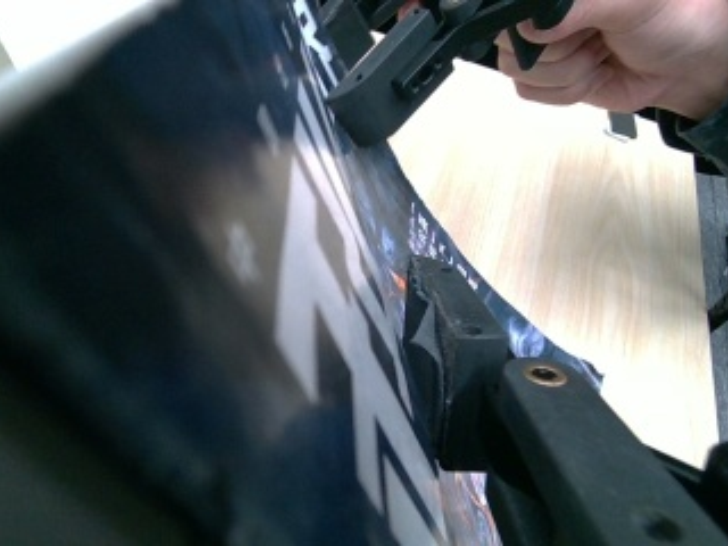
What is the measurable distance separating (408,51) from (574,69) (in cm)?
9.0

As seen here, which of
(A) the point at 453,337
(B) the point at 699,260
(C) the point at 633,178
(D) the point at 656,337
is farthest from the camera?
(C) the point at 633,178

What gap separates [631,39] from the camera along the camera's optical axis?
192 millimetres

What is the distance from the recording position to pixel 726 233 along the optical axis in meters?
1.269

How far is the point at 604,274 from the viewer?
331 mm

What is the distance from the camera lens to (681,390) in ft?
0.947

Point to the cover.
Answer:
[326, 283]

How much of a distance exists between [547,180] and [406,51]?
0.256m

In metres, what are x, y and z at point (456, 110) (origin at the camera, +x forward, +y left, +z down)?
(0.411, -0.075, -0.134)

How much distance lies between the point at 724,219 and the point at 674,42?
4.483 ft

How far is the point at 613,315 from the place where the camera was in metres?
0.312

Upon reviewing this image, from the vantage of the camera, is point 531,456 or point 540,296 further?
point 540,296

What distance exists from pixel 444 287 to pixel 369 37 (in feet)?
0.429

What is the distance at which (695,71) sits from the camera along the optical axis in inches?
8.40

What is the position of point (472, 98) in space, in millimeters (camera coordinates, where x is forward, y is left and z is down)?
(424, -91, -147)

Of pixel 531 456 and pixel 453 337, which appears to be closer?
pixel 531 456

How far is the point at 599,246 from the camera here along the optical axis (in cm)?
34.5

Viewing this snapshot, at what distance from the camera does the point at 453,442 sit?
8.3 centimetres
